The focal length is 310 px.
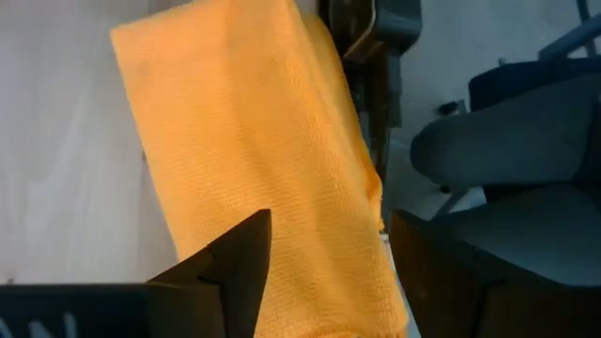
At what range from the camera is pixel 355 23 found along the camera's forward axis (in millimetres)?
154

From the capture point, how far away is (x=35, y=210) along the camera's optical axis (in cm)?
14.0

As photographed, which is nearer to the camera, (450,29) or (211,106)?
(211,106)

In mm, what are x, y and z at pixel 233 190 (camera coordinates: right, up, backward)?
(-32, -8, -139)

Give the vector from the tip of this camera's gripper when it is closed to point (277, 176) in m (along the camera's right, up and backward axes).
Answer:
(-0.021, 0.017, -0.025)

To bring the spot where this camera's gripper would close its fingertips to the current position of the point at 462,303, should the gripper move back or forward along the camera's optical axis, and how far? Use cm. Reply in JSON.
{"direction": "back", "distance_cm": 4.4}

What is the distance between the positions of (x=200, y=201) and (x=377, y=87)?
0.347ft

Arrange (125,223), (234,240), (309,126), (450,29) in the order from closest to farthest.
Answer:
(234,240), (309,126), (125,223), (450,29)

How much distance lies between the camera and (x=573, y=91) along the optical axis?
475 mm

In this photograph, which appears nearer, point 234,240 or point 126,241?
point 234,240

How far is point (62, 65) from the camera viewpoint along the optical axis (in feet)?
0.50

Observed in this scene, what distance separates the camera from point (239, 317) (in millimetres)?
68

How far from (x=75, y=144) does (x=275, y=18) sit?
11.5 centimetres

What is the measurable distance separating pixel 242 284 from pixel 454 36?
144.4cm

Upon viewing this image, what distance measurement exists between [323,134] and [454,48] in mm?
1338

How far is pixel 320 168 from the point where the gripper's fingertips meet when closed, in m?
0.03

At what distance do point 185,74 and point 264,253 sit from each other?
10.0 cm

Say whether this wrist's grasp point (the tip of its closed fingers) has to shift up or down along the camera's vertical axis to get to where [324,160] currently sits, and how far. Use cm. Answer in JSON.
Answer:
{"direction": "up", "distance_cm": 2.4}

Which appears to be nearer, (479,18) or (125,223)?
(125,223)

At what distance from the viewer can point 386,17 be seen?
13.9 cm

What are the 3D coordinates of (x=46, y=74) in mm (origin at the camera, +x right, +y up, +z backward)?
(-129, 49, -151)

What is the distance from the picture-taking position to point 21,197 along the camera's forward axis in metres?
0.14

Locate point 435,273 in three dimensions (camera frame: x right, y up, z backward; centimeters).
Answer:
(3.3, -2.6, -7.6)

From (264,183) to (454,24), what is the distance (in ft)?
4.66

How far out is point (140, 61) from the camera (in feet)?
0.47

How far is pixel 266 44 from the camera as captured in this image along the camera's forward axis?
0.434 ft

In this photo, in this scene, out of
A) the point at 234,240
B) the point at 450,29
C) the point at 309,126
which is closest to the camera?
the point at 234,240
